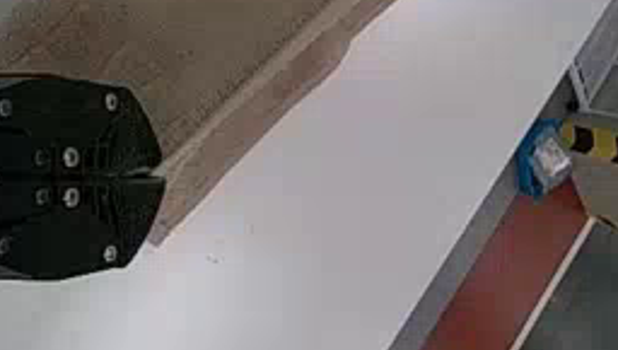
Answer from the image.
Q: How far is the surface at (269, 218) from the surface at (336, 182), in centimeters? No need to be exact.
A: Best guess: 7 cm.
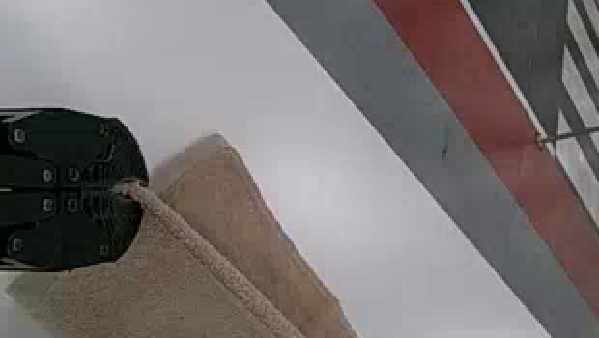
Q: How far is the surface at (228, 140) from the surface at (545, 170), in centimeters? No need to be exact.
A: Best guess: 351 cm.
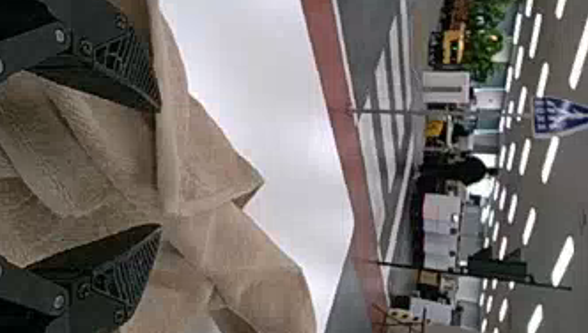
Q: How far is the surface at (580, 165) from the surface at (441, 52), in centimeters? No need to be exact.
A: Best guess: 442 cm.
